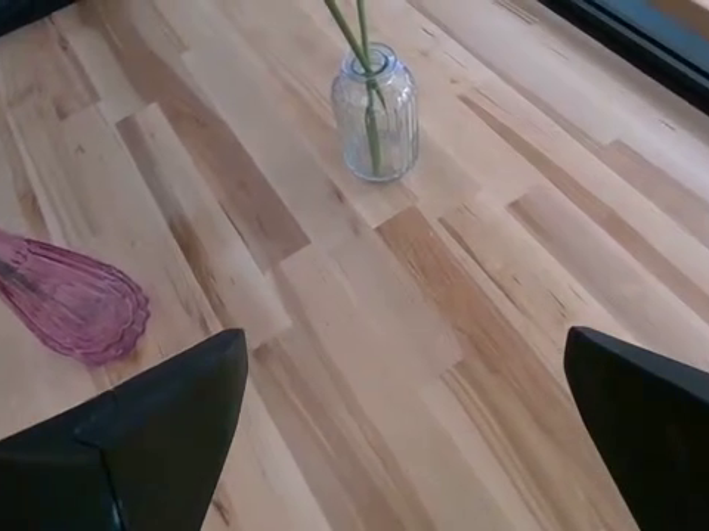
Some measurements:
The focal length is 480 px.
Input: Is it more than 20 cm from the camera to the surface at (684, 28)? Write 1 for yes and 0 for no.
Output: 1
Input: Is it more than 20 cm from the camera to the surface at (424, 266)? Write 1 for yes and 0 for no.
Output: 1
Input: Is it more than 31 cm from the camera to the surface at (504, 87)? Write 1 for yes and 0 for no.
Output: 1
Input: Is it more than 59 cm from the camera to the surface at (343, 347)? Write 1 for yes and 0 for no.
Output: 0
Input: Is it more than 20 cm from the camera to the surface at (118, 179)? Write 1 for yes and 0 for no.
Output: 1
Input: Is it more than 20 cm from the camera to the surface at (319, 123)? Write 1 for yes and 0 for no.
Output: 1
